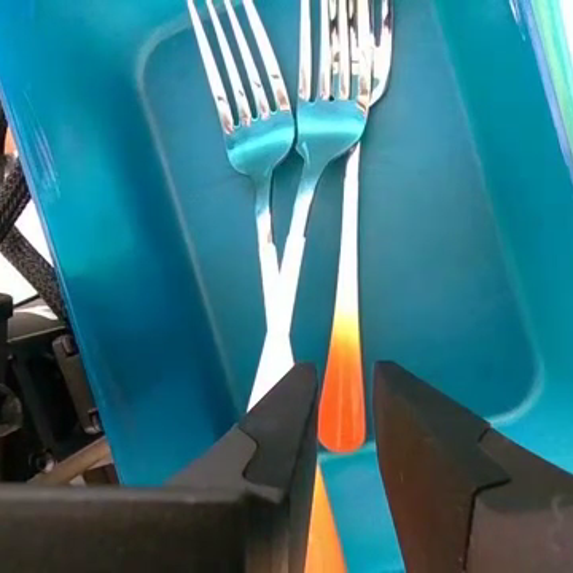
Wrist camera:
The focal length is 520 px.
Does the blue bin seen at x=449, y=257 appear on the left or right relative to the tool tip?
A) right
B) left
A
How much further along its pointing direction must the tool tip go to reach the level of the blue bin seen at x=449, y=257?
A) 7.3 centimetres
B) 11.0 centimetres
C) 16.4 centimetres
A
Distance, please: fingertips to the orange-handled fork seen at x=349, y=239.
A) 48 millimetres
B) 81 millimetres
B
